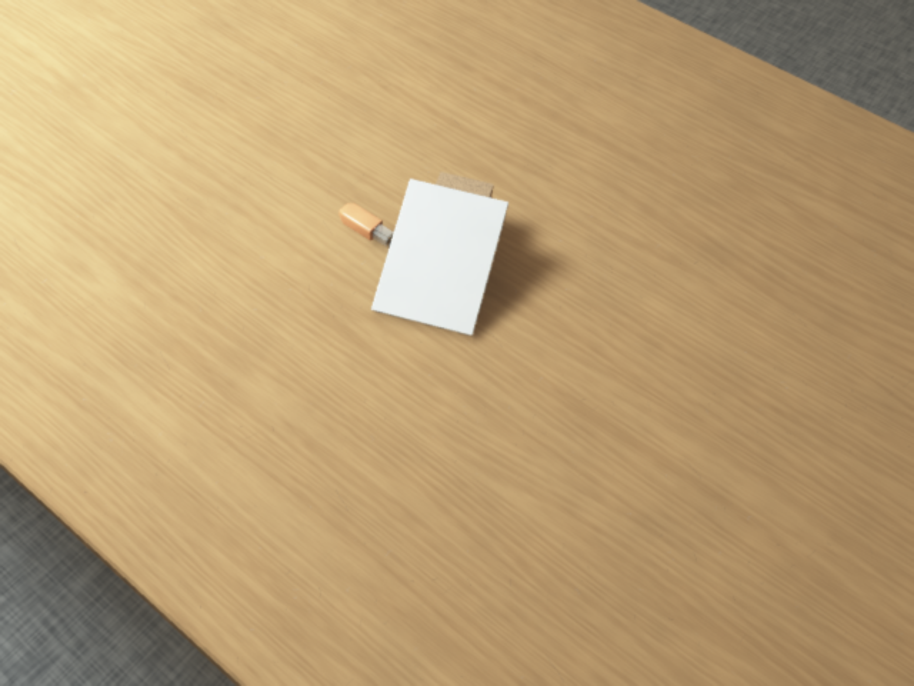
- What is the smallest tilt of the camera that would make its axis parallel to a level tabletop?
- 55 degrees
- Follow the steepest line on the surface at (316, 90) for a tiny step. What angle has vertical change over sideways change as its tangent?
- 0 degrees
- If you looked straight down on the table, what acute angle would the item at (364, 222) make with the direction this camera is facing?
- 58 degrees
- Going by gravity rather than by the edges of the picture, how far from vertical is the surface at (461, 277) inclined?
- 66 degrees
